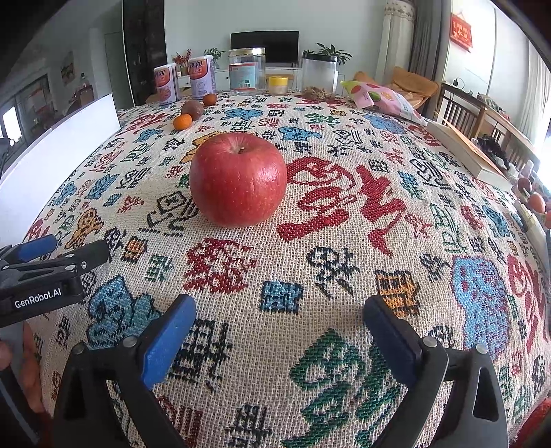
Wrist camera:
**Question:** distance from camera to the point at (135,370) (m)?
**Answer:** 0.047 m, roughly.

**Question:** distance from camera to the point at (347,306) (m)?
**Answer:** 0.111 m, roughly.

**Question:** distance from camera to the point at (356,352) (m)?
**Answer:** 0.094 m, roughly.

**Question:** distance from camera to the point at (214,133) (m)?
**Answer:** 0.260 m, roughly.

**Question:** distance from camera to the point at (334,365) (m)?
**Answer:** 0.090 m, roughly.

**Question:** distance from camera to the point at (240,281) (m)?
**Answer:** 0.121 m, roughly.

